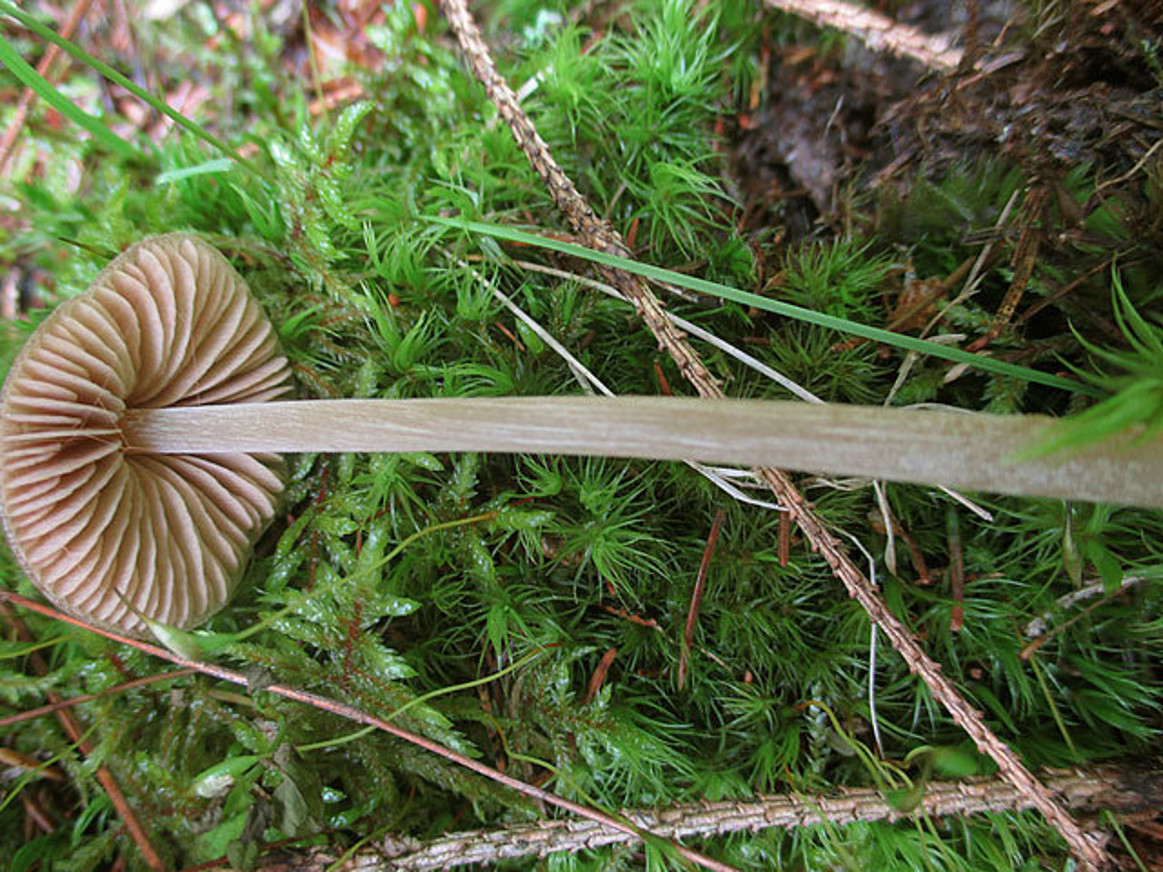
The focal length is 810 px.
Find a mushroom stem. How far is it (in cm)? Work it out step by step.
Pixel: (682, 440)
Edge pixels: (129, 411), (1162, 462)
Size in pixels = √((1162 - 129)² + (462 - 411)²) = 1034 px
True size ≈ 7.2 cm
Distance from the camera = focal length · true size / size in pixels = 810 · 7.2 / 1034 = 5.6 cm
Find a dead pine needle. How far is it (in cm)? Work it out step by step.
Pixel: (698, 594)
Edge pixels: (678, 687), (720, 509)
Size in pixels = √((720 - 678)² + (687 - 509)²) = 183 px
True size ≈ 1.6 cm
Distance from the camera = focal length · true size / size in pixels = 810 · 1.6 / 183 = 7.1 cm
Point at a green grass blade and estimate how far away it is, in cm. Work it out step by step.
Pixel: (771, 304)
Edge pixels: (433, 222), (1093, 391)
Size in pixels = √((1093 - 433)² + (391 - 222)²) = 681 px
True size ≈ 5.2 cm
Distance from the camera = focal length · true size / size in pixels = 810 · 5.2 / 681 = 6.2 cm
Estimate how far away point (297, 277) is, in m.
0.077
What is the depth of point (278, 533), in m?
0.078
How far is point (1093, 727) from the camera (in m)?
0.066
